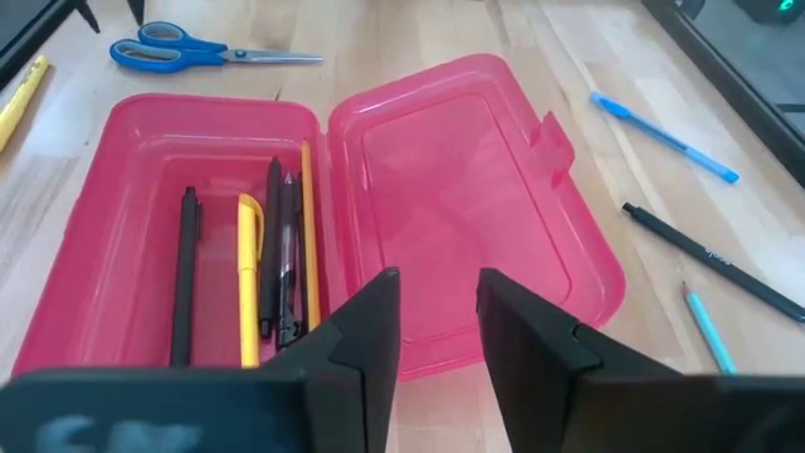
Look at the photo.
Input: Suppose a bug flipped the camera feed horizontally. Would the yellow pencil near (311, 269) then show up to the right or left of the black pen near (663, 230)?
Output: Right
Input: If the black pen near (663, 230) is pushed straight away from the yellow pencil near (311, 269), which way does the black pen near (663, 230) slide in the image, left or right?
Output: Right
